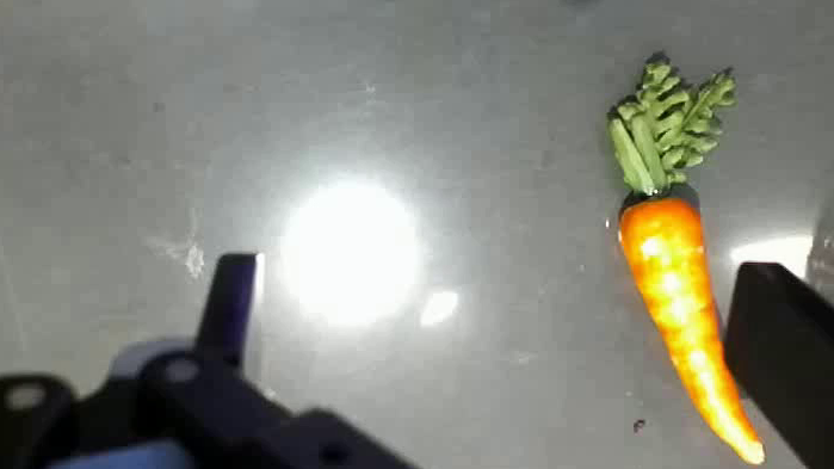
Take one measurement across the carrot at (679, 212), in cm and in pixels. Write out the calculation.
Actual span ~ 17.9 cm
Edge pixels: (667, 63), (696, 407)
Span in pixels = sqrt((696 - 667)**2 + (407 - 63)**2) = 345 px
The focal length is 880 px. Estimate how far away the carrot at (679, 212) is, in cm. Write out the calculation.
Depth = focal length * actual span / span in pixels = 880 * 17.9 / 345 = 45.7 cm
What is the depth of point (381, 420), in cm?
52.5
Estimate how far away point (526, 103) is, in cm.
48.1
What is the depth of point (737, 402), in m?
0.443
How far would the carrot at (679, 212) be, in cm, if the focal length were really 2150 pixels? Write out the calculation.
Depth = focal length * actual span / span in pixels = 2150 * 17.9 / 345 = 111.6 cm
